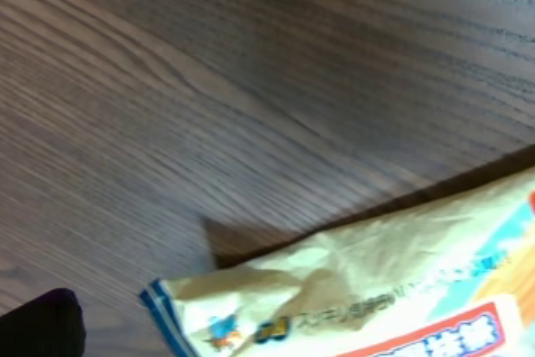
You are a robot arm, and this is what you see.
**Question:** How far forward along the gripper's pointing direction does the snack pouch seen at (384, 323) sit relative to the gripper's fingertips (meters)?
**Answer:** Roughly 0.100 meters.

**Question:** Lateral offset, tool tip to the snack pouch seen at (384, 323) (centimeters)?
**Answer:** Right 2.2 centimeters.

